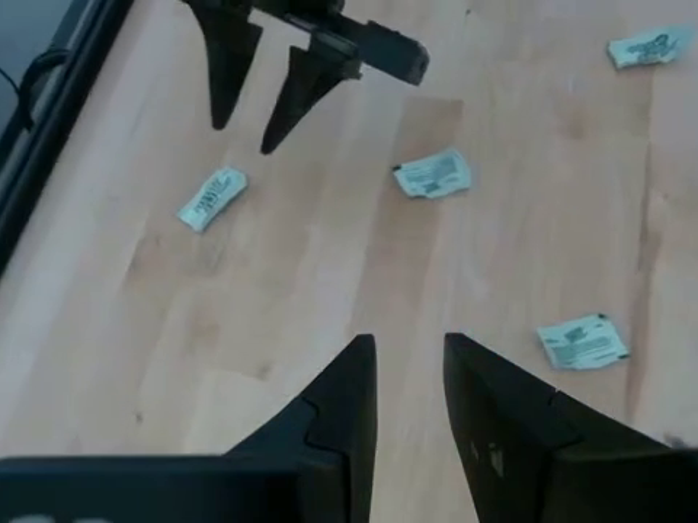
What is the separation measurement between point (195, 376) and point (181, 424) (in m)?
0.03

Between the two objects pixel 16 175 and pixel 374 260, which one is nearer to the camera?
pixel 374 260

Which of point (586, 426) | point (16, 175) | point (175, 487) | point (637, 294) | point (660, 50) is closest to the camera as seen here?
point (175, 487)

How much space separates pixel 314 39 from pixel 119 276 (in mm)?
244

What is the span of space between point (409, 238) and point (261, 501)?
1.052 feet

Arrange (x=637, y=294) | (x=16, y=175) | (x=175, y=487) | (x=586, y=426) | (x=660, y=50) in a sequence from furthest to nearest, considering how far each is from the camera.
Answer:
(x=16, y=175) > (x=660, y=50) > (x=637, y=294) > (x=586, y=426) > (x=175, y=487)

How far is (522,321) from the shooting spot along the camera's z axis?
317 mm

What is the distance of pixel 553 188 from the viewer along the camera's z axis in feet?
1.13

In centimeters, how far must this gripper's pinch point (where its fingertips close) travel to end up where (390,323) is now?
22.5

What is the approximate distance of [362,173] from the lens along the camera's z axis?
0.38 meters

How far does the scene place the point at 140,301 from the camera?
1.220 feet

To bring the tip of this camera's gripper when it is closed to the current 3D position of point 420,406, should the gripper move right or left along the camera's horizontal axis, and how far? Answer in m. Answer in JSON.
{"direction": "right", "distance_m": 0.035}

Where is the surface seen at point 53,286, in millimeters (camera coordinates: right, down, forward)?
(-242, 21, 390)

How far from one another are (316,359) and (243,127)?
0.21m

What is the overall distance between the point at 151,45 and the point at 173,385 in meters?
0.33

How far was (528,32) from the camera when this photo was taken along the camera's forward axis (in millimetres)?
391

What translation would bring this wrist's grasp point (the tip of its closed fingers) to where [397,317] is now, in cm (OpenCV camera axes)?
(2.2, 1.9, 22.4)

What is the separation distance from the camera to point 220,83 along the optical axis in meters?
0.30

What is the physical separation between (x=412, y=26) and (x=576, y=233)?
0.755ft

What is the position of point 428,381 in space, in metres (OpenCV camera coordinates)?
(0.054, 0.081, 0.315)

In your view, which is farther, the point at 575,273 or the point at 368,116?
the point at 368,116

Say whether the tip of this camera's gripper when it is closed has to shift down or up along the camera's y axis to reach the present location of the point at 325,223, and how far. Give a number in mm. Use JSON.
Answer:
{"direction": "up", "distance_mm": 50}

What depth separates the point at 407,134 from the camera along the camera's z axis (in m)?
0.38

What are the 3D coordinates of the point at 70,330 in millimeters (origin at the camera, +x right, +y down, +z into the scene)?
(-219, 54, 374)

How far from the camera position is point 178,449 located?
330mm

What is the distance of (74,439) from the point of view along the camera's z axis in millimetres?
344

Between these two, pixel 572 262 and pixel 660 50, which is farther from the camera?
pixel 660 50
